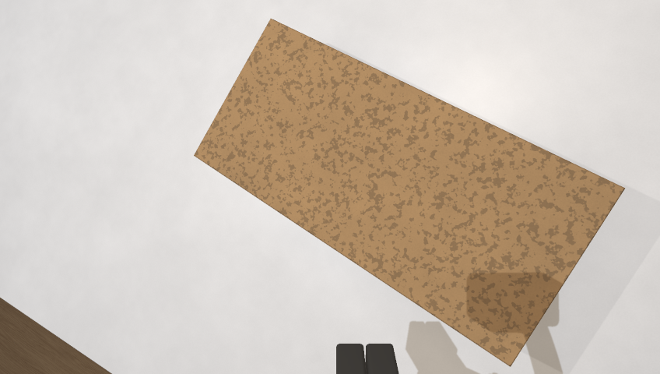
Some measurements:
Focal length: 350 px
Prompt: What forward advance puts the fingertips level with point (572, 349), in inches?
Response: Approx. 3.1 in.

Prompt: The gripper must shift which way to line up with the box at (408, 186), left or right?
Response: Pretty sure it's right.

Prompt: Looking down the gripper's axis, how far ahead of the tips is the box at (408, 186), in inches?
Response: The box at (408, 186): 3.8 in.

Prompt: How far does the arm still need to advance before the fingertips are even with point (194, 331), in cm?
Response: Roughly 13.8 cm.

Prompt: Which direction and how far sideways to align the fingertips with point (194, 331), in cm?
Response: Just about 13.1 cm to the left.

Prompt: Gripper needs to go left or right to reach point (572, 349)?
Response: For point (572, 349), it's right.

